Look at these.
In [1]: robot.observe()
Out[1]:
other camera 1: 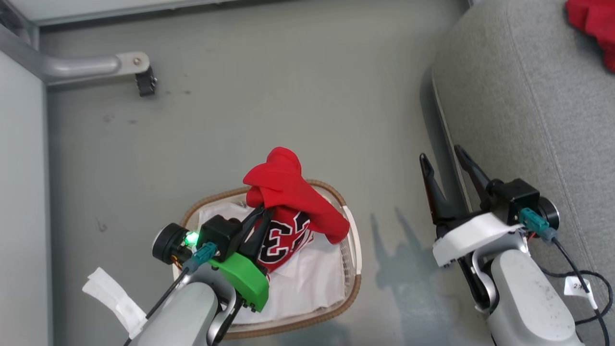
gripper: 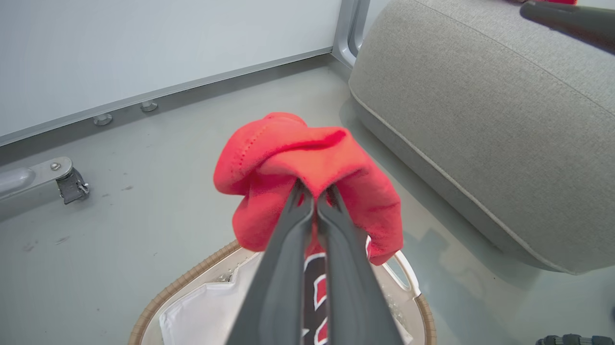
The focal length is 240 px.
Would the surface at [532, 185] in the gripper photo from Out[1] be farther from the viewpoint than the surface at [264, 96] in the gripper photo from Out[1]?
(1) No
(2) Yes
1
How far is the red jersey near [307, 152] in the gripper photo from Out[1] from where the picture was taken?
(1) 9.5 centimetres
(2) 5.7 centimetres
1
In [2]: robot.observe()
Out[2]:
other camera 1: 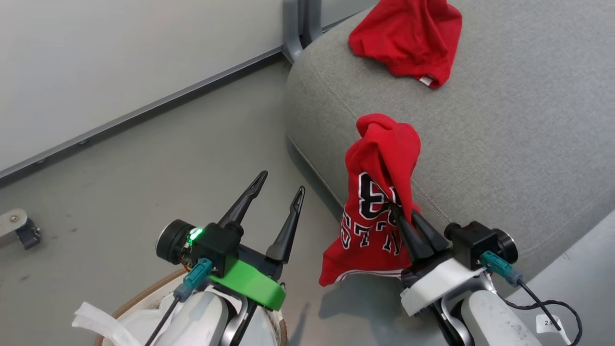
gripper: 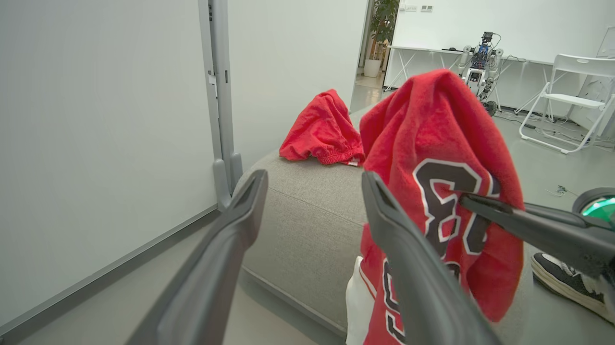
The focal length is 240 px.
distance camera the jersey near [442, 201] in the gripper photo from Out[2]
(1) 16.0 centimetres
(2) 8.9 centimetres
1
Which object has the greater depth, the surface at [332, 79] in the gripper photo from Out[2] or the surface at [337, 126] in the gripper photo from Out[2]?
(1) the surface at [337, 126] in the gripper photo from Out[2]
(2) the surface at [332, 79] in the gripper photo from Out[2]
2
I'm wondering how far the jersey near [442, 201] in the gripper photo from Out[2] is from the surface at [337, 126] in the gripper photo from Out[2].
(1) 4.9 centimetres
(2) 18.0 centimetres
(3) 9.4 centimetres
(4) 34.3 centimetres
4
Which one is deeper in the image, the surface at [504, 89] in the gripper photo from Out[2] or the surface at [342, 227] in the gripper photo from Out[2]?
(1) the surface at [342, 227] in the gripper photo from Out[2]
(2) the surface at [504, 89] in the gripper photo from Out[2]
2
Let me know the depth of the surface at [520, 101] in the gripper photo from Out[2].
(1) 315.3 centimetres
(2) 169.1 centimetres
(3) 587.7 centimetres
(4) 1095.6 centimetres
1
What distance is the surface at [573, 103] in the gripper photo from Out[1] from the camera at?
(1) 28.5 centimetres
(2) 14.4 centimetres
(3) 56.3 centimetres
1
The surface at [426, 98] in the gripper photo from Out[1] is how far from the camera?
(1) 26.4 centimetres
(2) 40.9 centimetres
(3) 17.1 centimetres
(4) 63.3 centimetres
2
